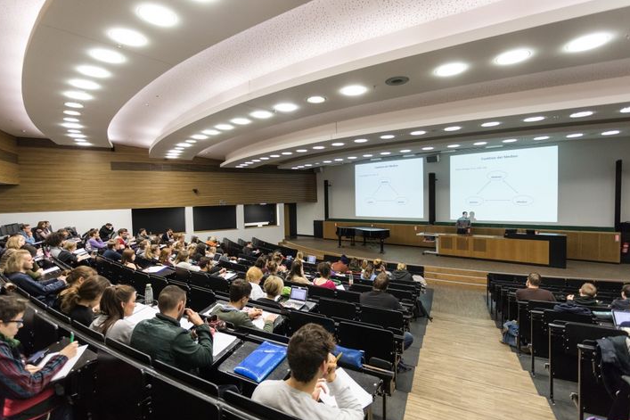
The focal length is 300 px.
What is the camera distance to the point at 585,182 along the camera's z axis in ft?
36.0

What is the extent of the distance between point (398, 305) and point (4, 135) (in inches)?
468

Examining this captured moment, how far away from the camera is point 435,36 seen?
136 inches

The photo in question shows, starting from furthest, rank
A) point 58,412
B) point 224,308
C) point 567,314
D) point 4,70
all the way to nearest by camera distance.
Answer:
point 4,70 → point 567,314 → point 224,308 → point 58,412

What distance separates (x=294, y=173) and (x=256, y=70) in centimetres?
1281

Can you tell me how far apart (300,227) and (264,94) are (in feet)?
48.6

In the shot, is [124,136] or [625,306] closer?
[625,306]

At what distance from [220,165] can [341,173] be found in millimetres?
6791

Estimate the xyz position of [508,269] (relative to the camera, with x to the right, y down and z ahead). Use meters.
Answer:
(6.18, 1.91, 9.71)

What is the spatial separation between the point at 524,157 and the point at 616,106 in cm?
608

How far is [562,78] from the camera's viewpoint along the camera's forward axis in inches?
203

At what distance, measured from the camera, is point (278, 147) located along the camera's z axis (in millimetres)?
9907

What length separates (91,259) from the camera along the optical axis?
265 inches

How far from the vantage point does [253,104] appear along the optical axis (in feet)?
17.5

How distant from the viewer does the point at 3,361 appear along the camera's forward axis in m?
1.61

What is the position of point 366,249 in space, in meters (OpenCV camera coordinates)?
(2.42, 1.84, 14.17)

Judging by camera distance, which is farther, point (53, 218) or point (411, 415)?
point (53, 218)

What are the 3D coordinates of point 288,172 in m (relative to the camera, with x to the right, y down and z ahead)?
(-1.55, -2.16, 17.30)

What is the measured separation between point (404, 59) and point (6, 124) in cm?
1035

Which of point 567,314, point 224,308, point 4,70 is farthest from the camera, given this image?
point 4,70

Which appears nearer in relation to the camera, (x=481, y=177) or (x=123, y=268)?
(x=123, y=268)

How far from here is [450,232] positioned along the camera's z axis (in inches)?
514

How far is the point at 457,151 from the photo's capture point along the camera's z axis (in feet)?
41.7
